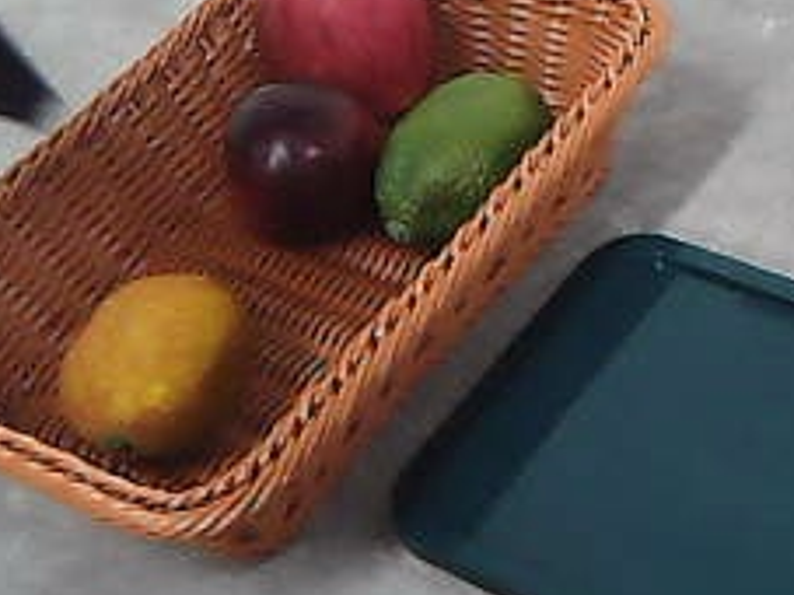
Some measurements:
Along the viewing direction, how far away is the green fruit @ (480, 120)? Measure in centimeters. In this image, the depth of the green fruit @ (480, 120) is roughly 57.9 centimeters.
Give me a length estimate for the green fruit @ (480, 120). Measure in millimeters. Tip to tip, the green fruit @ (480, 120) measures about 73 millimeters.
